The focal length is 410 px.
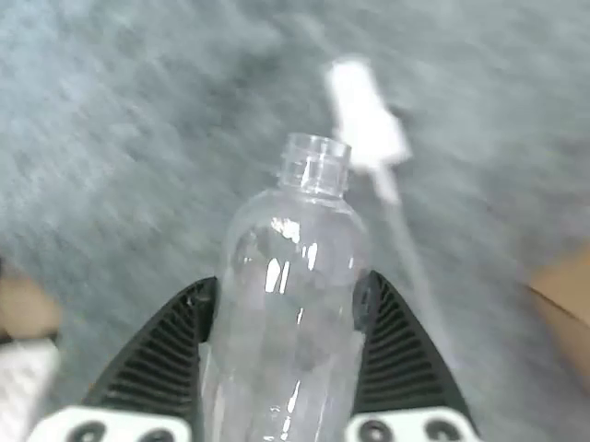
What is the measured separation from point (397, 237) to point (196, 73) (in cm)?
10.8

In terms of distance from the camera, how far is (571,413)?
0.201 m

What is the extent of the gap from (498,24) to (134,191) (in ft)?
0.535

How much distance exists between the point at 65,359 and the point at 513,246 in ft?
0.686

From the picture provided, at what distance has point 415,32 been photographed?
0.164m

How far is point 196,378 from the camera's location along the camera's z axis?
0.293 ft

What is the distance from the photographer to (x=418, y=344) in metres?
0.099

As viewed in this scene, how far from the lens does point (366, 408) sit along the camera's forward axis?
0.277 feet

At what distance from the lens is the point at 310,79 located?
16.8 cm

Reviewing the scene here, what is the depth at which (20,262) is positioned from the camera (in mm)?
184

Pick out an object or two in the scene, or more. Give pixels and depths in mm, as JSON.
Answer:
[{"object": "grey carpet", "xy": [121, 110], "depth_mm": 171}]

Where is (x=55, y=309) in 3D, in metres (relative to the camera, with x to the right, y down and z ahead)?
(-0.112, 0.040, 0.188)

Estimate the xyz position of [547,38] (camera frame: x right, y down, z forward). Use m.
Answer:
(0.097, -0.073, 0.165)

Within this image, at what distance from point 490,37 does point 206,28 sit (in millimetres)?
112

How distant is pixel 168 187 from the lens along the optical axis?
6.97 inches
